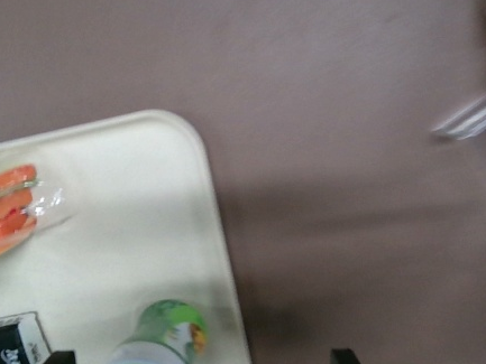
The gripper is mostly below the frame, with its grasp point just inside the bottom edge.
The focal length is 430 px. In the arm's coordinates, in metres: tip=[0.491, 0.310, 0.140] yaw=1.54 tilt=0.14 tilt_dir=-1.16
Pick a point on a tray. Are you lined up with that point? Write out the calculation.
Tray: at (141, 241)
Going straight down, the gripper lands at: (248, 243)
Gap right in the picture: about -0.074 m
Gap up in the picture: about 0.002 m
Picture right, in the arm's axes = (cos(yaw), sin(yaw)) = (cos(1.54), sin(1.54)) = (0.031, 1.000)
Picture up, in the arm's axes = (-sin(yaw), cos(yaw)) = (-1.000, 0.031)
Move = gap right * picture right + gap up * picture up = -0.074 * (0.031, 1.000) + 0.002 * (-1.000, 0.031) = (-0.004, -0.074) m
Goal = tip + move = (0.491, 0.310) + (-0.004, -0.074) = (0.487, 0.236) m
Length of the move = sqrt((-0.004)^2 + (-0.074)^2) = 0.074 m
Lined up (within 0.02 m)? 0.074 >= 0.02, so no
